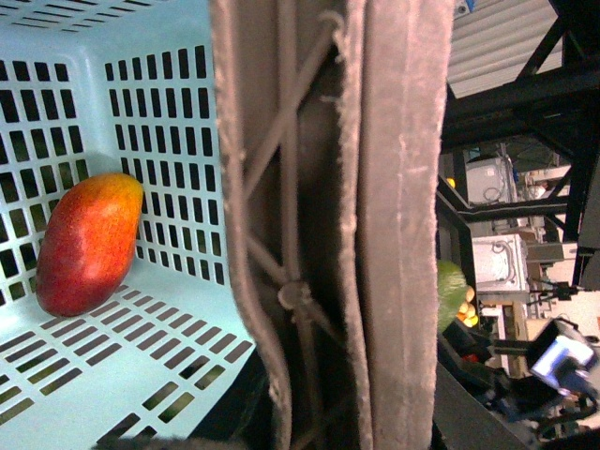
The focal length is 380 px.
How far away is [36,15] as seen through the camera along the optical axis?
23.8 cm

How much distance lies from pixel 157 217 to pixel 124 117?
88 mm

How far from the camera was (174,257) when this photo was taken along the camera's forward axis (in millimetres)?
338

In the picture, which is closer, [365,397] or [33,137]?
[365,397]

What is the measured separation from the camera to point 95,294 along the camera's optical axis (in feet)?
0.95

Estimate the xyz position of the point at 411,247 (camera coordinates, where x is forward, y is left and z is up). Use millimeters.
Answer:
(79, -24, -4)

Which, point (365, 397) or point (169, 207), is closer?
point (365, 397)

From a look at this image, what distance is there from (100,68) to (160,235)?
14.4cm

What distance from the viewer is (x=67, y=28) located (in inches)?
10.38

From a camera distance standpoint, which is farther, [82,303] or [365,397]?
[82,303]

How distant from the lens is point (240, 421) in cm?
7.7

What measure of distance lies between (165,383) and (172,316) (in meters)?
0.06

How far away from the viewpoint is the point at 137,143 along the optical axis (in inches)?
12.35

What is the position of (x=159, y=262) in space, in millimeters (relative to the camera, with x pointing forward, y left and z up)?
(343, 128, -30)

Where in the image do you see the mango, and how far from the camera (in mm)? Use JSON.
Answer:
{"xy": [88, 243], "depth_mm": 278}

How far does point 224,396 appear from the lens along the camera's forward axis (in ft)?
0.28

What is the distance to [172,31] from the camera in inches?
10.04

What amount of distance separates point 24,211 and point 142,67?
0.14 metres
